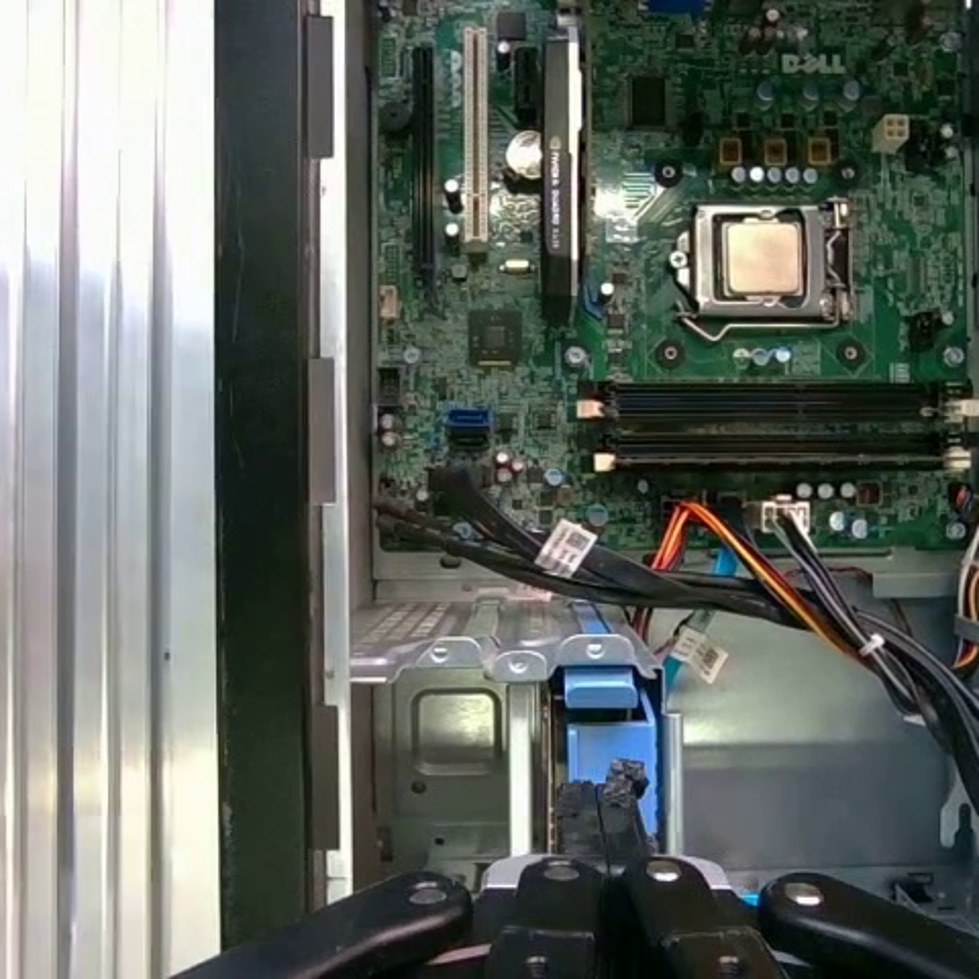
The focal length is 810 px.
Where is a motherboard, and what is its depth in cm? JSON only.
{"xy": [674, 219], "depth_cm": 33.3}
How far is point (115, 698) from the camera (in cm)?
34.4
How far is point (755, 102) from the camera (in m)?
0.332
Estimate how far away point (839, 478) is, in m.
0.332
